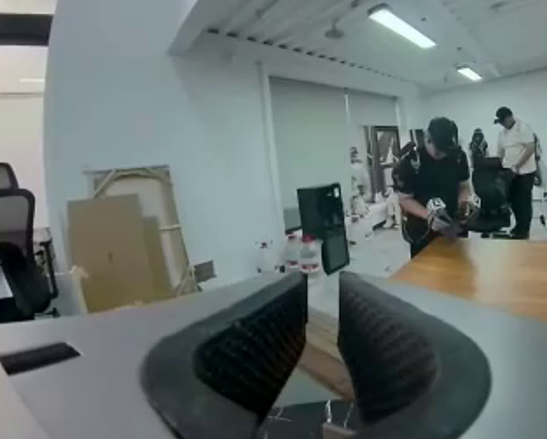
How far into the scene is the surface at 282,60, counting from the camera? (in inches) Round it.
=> Somewhere near 127 inches.
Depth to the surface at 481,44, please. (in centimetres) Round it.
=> The depth is 270 centimetres.
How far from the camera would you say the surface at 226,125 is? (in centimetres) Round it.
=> Approximately 302 centimetres.
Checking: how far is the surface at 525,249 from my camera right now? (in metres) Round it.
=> Estimated at 1.15 metres.
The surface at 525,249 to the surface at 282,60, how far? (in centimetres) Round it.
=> Around 349 centimetres, point to point.
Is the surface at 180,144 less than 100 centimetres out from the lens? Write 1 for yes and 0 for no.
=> 0
